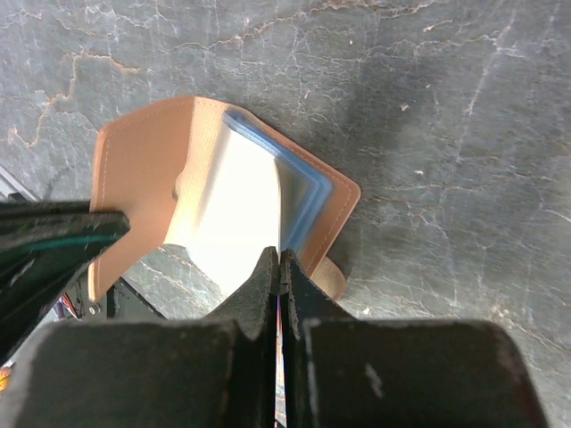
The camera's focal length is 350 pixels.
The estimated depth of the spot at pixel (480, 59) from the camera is 0.12 metres.
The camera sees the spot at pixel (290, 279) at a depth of 0.11 metres.
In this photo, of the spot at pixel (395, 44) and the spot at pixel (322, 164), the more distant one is the spot at pixel (322, 164).
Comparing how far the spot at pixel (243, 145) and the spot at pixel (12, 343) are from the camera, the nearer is the spot at pixel (12, 343).
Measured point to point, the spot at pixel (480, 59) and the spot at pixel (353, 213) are 0.08 metres apart.
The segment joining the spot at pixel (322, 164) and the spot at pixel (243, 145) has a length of 0.04 metres.
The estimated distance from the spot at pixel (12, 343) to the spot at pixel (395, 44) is 0.18 metres.
